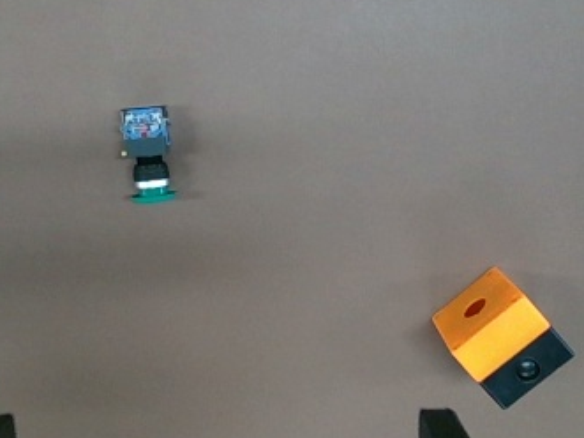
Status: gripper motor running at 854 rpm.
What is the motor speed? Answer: The gripper motor is running at 854 rpm.
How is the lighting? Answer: The lighting is soft and fairly even, with faint shadows.
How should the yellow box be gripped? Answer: By its opposite flat sides
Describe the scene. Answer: Two objects lie on a plain grey-brown surface. At the upper left is a small push-button-like part with a blue body and a green cap, and at the lower right is a yellow-orange and black box with a round hole. Dark gripper tips show at the bottom edge.
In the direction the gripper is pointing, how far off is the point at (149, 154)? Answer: 401 millimetres.
